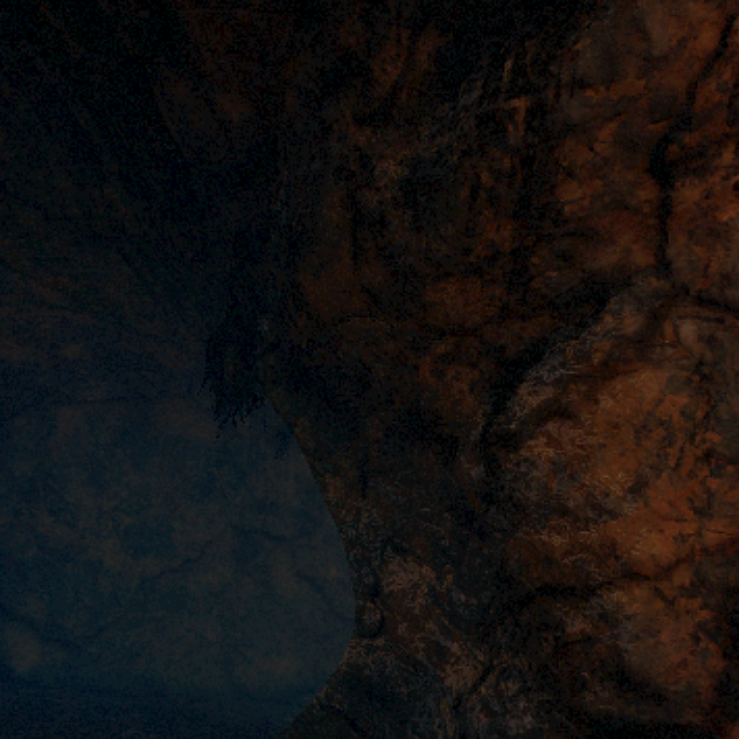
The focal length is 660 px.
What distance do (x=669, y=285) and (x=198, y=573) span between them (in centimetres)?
842

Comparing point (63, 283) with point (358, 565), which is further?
point (63, 283)

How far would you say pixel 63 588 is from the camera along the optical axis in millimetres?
9060

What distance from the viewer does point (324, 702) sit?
4821 mm

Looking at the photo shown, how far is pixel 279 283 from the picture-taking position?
486 cm

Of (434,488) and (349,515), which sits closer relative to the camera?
(434,488)

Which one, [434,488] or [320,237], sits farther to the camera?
[434,488]

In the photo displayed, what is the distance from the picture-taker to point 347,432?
5.41 meters

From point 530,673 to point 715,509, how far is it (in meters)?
1.28

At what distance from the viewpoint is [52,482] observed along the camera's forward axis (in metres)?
9.20

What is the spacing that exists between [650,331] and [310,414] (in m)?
3.08

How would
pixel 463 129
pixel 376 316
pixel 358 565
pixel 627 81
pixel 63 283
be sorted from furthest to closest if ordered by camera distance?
pixel 63 283, pixel 358 565, pixel 376 316, pixel 463 129, pixel 627 81

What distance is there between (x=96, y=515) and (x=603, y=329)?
8.52m

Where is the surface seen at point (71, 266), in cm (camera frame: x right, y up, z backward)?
(-308, 105, -666)

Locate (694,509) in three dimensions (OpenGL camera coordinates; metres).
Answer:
(1.30, -0.58, -2.84)

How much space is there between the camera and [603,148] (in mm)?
2906

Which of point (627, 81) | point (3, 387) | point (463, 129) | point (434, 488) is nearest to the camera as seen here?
point (627, 81)

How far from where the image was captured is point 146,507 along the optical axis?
9850 mm

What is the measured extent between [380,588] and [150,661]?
5.41 m

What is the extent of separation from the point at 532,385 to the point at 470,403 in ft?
1.25

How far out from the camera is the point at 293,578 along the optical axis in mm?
10424

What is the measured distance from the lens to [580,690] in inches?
113

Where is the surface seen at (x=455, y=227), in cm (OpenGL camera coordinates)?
(38, 64, -322)
